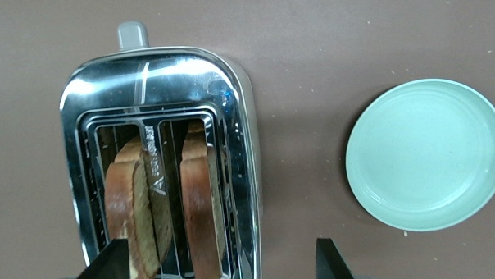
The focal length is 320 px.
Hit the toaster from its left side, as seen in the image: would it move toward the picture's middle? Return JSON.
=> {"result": "yes"}
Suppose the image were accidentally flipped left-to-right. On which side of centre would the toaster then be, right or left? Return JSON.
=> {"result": "right"}
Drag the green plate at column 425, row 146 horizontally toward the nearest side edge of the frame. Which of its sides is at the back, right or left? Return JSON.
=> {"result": "left"}
